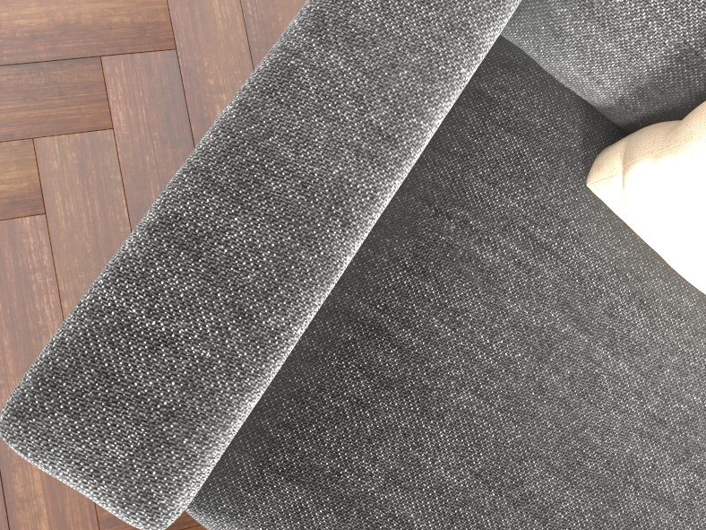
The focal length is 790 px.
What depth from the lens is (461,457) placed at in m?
1.10

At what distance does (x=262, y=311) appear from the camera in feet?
2.63

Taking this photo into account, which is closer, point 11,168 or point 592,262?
point 592,262

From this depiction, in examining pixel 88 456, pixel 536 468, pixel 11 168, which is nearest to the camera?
pixel 88 456

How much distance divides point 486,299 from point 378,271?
16cm

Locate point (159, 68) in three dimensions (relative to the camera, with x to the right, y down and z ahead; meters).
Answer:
(-0.35, -0.36, 1.46)

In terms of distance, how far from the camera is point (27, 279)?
136cm

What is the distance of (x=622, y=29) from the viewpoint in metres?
1.07

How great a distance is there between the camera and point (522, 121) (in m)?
1.21

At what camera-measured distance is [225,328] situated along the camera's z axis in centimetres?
79

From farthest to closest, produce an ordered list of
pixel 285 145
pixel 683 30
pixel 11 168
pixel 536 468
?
pixel 11 168 > pixel 536 468 > pixel 683 30 > pixel 285 145

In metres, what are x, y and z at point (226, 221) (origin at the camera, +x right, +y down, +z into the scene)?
(-0.13, -0.04, 0.80)

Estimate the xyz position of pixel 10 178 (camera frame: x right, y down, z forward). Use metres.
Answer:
(-0.59, -0.15, 1.38)

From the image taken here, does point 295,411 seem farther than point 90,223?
No

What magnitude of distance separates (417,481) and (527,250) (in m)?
0.37

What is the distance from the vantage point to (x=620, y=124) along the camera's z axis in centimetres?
122

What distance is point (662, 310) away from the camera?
47.8 inches

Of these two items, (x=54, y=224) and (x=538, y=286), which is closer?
(x=538, y=286)

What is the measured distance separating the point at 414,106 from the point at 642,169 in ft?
1.34

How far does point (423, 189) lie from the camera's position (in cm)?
116

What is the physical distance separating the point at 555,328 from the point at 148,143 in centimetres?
79

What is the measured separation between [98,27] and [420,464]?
96 centimetres

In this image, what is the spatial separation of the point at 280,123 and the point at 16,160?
0.75 meters
